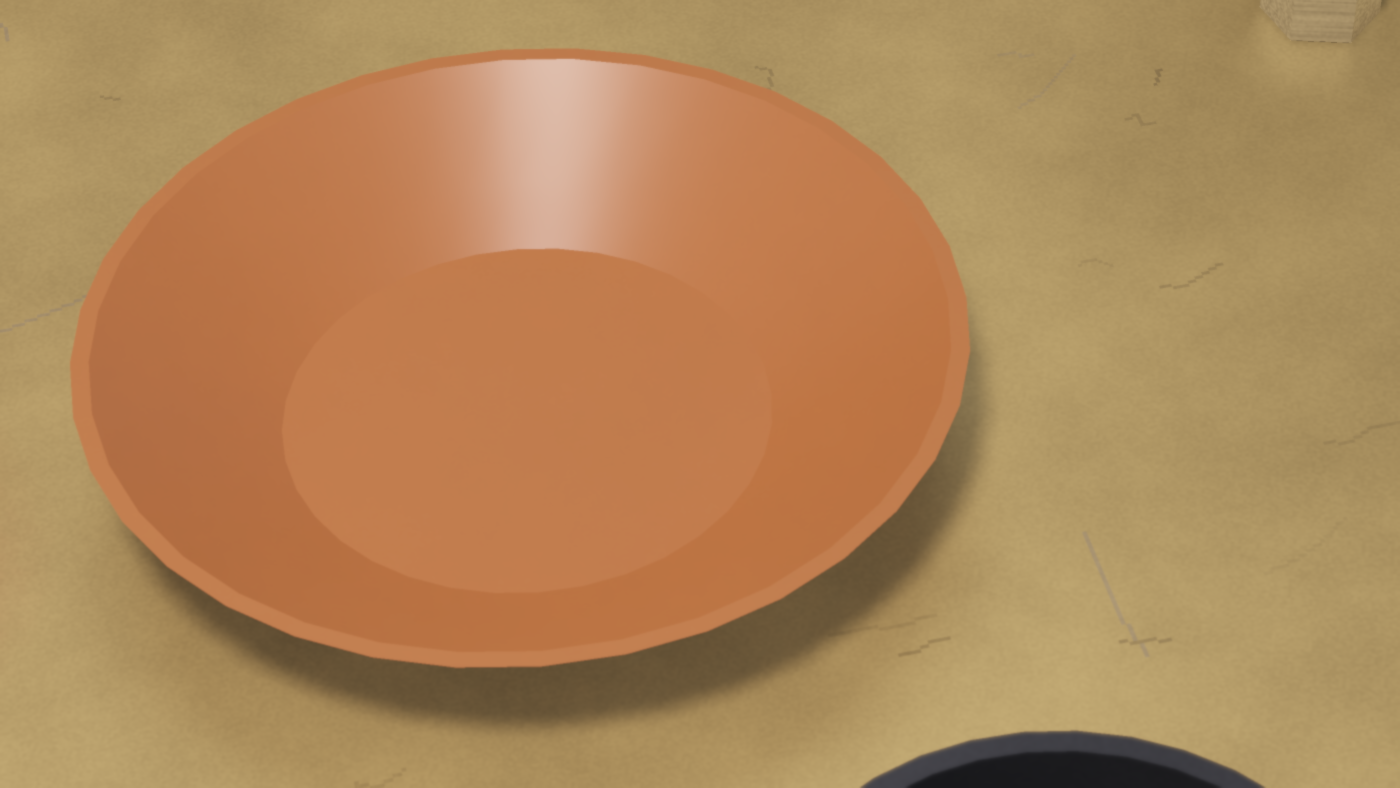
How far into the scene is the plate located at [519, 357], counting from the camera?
23.4 inches
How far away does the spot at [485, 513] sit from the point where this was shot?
22.4 inches
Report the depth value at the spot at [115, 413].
22.2 inches
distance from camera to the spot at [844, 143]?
23.8 inches
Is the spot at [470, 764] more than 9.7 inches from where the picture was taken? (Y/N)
Y
